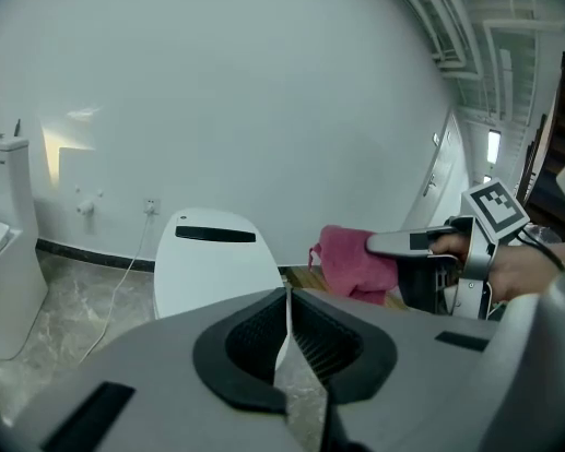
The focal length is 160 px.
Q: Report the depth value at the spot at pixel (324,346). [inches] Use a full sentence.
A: Along the camera's viewing axis, the spot at pixel (324,346) is 3.0 inches out.
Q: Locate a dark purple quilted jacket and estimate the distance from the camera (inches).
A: The camera can't see the dark purple quilted jacket from here.
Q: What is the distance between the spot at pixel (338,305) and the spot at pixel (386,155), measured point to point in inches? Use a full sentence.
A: The segment joining the spot at pixel (338,305) and the spot at pixel (386,155) has a length of 57.9 inches.
